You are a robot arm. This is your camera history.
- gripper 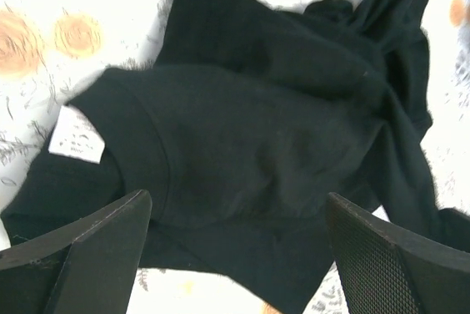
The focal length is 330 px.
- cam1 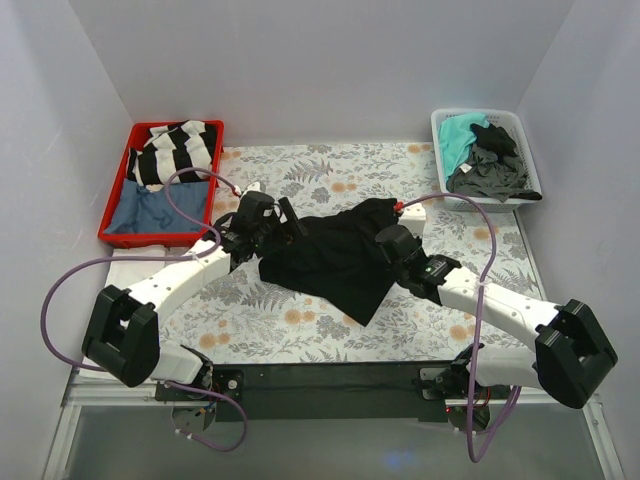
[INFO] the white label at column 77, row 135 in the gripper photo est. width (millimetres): 27
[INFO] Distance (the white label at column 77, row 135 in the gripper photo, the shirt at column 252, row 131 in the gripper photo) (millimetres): 106
